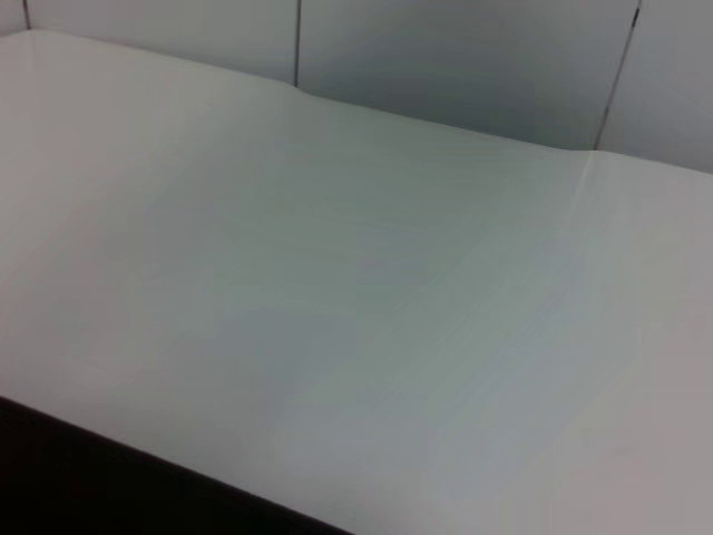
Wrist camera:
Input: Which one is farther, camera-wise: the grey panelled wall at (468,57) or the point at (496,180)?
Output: The grey panelled wall at (468,57).
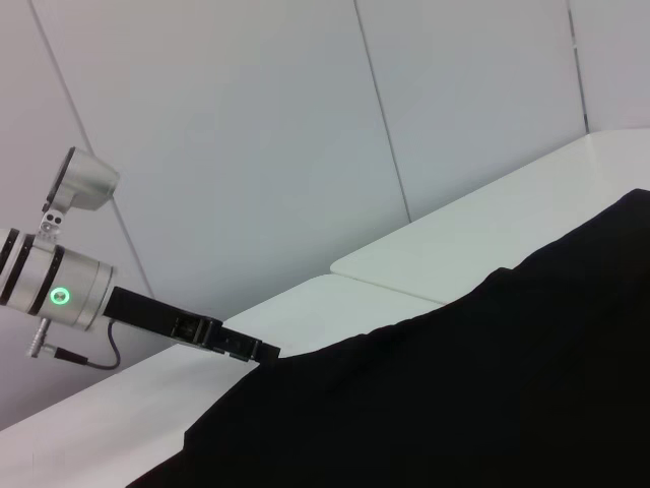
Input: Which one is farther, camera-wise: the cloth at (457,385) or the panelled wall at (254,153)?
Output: The panelled wall.
